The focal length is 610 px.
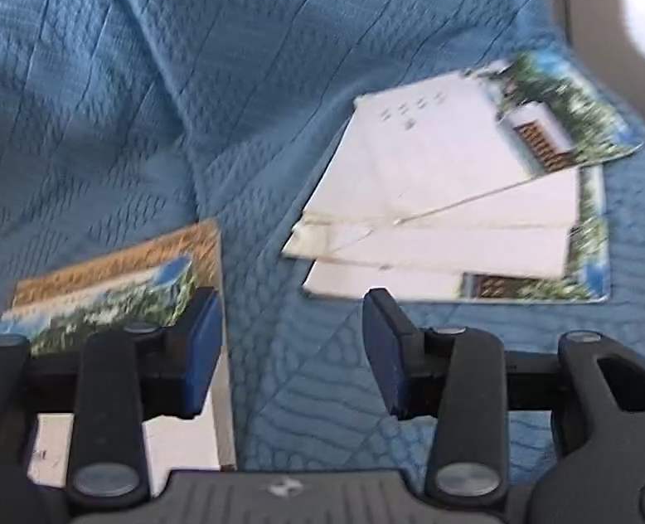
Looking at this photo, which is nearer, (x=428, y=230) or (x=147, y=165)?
(x=428, y=230)

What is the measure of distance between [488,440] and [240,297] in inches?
13.54

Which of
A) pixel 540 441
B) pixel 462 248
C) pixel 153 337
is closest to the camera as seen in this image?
pixel 153 337

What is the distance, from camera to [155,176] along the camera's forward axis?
0.53m

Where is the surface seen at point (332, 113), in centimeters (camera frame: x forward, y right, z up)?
(51.1, 0.9, 12.5)

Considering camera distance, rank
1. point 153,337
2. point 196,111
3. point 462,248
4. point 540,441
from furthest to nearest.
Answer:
point 196,111 → point 462,248 → point 540,441 → point 153,337

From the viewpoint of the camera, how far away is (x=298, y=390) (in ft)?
1.13

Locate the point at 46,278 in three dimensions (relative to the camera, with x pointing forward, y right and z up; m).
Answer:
(0.474, -0.225, -0.019)

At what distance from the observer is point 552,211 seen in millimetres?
369

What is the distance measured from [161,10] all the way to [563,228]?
338 millimetres

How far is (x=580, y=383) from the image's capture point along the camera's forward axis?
80 mm

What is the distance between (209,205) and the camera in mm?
482

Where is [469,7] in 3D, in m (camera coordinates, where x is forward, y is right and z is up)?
(0.484, 0.128, 0.213)

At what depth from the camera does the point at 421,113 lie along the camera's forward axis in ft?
1.57

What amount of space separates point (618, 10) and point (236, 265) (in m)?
0.45

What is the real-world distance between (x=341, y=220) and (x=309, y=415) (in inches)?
5.76

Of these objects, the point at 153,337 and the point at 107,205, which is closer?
the point at 153,337

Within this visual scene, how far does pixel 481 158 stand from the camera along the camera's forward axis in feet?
1.38

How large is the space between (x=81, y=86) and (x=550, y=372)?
0.52m

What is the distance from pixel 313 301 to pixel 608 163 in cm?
21.7

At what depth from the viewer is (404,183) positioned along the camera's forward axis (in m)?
0.43

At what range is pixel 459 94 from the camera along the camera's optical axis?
0.48 m
